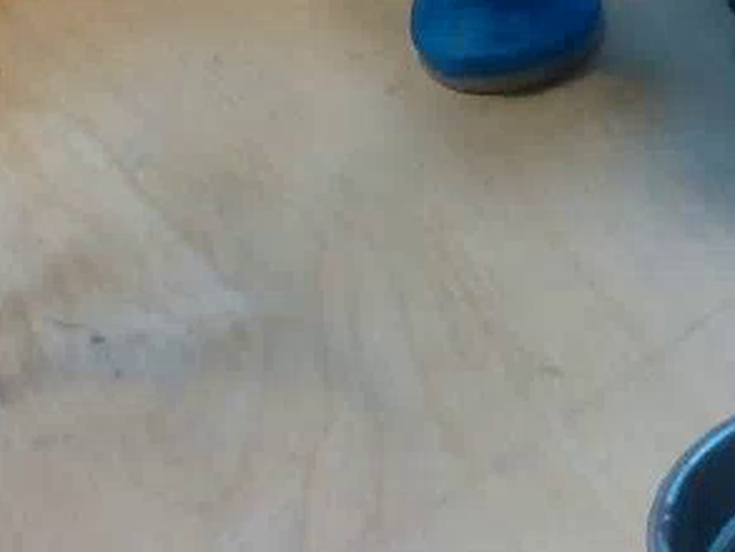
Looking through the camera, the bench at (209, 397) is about 34.0cm away.
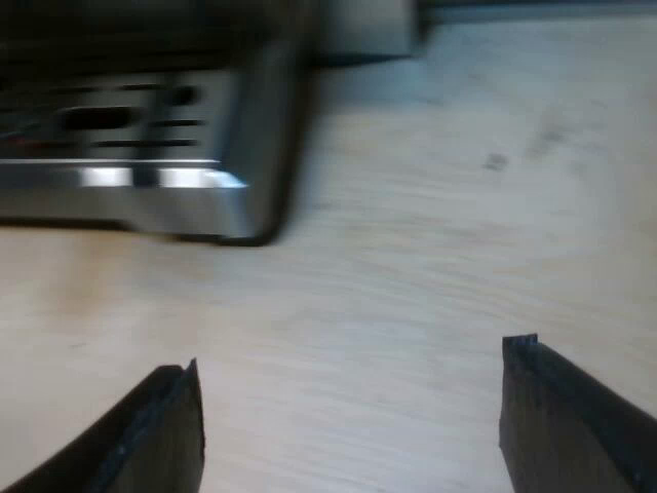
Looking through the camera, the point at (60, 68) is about 42.9cm away.
